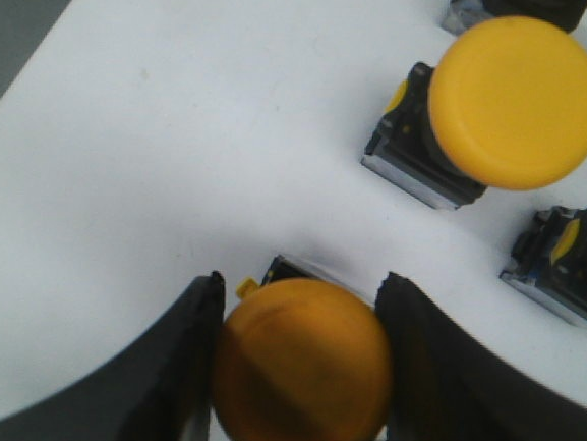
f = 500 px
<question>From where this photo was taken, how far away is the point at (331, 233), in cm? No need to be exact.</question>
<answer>18 cm</answer>
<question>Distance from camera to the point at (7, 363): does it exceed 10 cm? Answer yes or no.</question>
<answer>yes</answer>
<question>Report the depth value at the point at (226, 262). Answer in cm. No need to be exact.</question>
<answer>18 cm</answer>
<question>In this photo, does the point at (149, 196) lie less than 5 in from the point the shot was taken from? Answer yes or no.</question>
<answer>no</answer>
